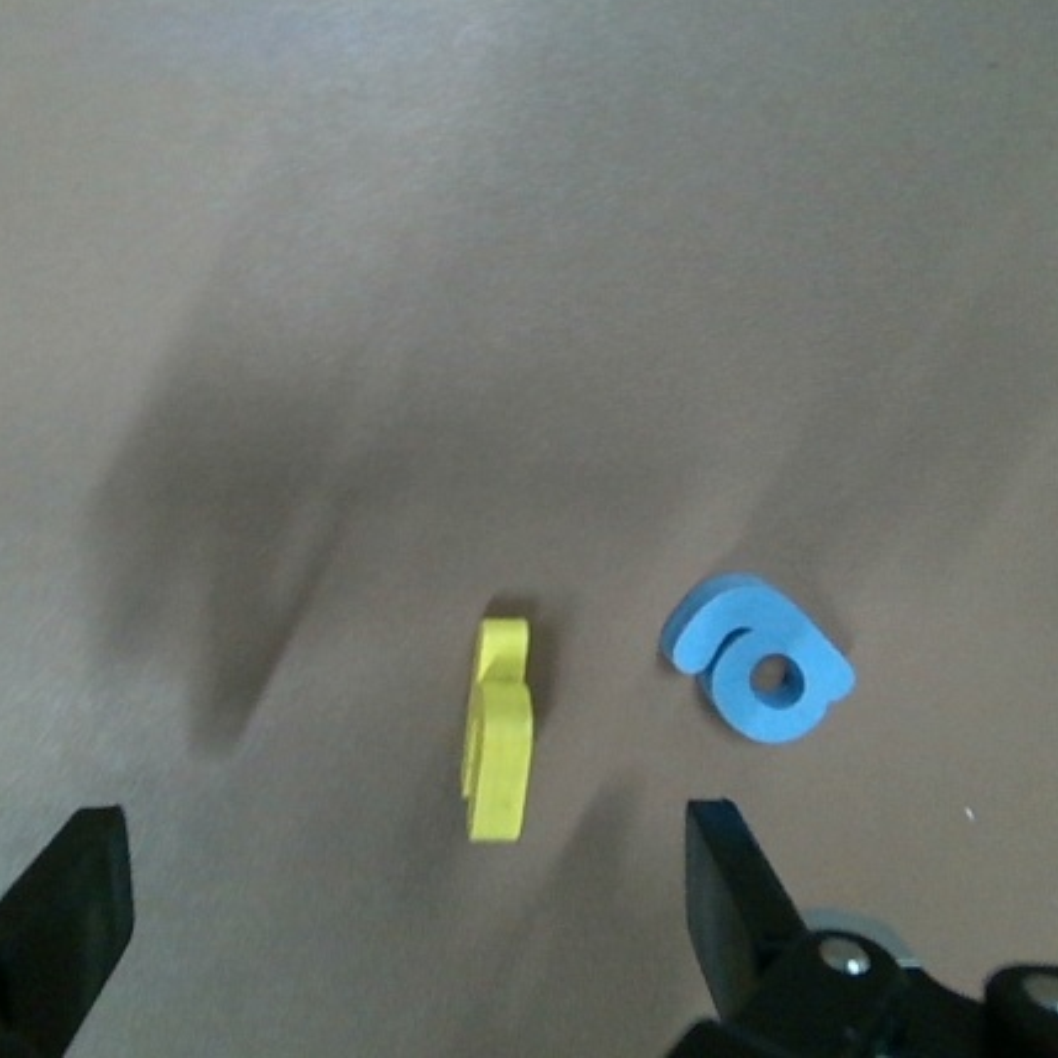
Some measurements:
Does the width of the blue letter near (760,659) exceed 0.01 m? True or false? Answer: true
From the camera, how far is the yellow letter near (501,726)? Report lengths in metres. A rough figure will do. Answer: 0.16 m
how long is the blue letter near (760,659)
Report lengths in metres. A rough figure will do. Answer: 0.04 m
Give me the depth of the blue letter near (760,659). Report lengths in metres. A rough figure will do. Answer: 0.18 m
